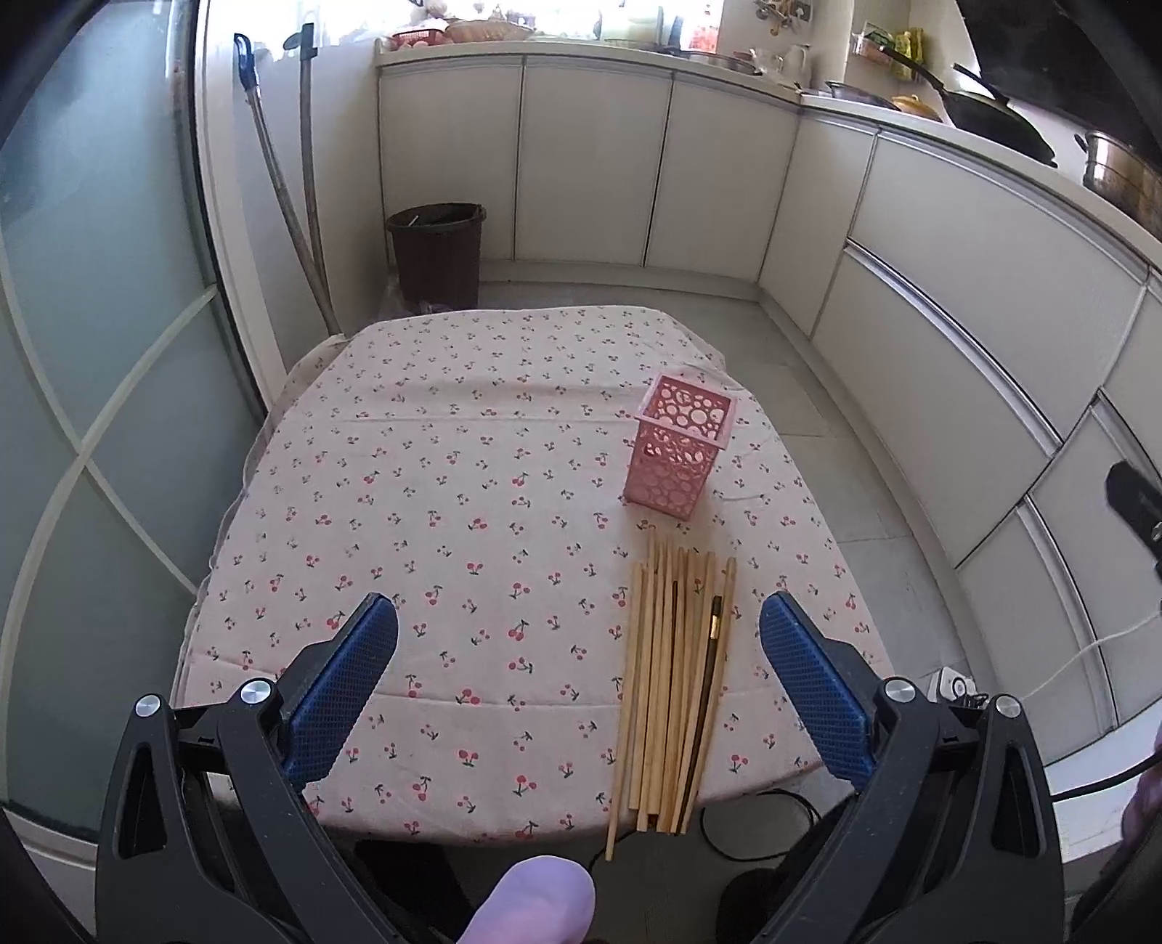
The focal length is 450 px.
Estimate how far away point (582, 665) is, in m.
0.31
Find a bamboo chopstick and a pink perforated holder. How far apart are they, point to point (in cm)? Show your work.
Bamboo chopstick: at (639, 571), depth ≈ 36.7 cm
Pink perforated holder: at (655, 476), depth ≈ 39.0 cm
Gap across the image ≈ 8.1 cm
Depth gap = 39.0 − 36.7 = 2.3 cm
Total distance = √(gap across the image² + depth gap²) = √(8.1² + 2.3²) = 8.4 cm
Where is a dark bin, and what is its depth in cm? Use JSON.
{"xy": [437, 237], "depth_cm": 90.7}
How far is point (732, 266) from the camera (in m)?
1.30
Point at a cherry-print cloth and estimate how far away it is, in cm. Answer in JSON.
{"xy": [445, 470], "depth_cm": 43.0}
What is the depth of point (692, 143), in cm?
98.8
